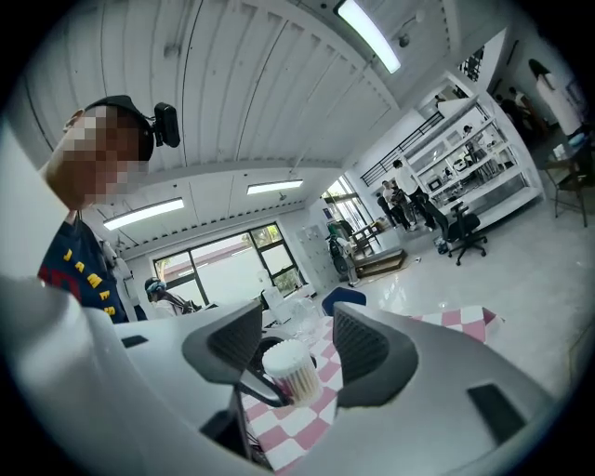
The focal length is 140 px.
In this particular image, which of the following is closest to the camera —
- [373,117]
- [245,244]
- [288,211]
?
[373,117]

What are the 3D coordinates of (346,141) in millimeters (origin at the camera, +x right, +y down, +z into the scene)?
(1071, -2047, 2688)

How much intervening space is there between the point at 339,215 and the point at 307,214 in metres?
1.481

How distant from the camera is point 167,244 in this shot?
2580mm

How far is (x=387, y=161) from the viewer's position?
5958 mm

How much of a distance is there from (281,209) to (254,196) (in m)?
1.273

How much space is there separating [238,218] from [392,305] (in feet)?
12.461

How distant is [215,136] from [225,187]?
1092 millimetres

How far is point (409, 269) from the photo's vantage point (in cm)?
219.9

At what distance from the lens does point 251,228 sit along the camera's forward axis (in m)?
3.992

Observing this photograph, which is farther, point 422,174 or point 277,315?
point 277,315

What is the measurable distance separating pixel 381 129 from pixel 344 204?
3467mm

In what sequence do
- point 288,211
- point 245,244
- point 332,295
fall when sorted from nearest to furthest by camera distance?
point 332,295 → point 245,244 → point 288,211

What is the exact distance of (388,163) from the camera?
5961 mm

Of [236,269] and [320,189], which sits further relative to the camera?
[320,189]

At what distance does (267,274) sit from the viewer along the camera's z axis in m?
3.127

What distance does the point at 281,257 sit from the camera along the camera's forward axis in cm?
414.5

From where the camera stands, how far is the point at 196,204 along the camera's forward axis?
92.61 inches

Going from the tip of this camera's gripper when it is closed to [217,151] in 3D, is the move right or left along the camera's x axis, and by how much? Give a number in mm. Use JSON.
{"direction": "left", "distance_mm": 1094}

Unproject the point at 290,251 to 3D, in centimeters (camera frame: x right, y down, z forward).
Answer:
(-23.0, 54.0, 430.5)

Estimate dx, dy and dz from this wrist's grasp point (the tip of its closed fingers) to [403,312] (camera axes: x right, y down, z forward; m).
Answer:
(1.328, 0.939, 1.274)

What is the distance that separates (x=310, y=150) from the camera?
2519mm

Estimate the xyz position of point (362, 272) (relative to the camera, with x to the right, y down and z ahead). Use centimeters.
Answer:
(162.4, 98.4, 329.9)

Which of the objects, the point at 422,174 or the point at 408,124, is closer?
the point at 422,174

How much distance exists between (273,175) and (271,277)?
267.8 cm

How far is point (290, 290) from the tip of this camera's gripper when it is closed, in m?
4.133

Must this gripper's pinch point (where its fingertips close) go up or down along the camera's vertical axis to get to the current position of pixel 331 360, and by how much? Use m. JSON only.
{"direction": "down", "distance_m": 0.419}
